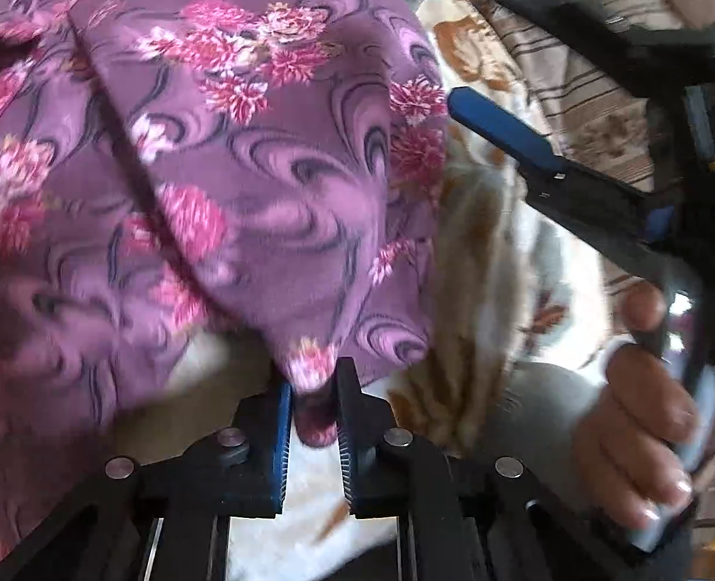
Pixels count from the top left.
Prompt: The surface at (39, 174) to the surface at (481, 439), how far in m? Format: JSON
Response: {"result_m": 0.252}

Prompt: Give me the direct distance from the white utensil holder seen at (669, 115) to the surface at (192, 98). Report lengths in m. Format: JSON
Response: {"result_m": null}

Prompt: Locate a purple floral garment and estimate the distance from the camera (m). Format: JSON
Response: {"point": [174, 181], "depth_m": 0.095}

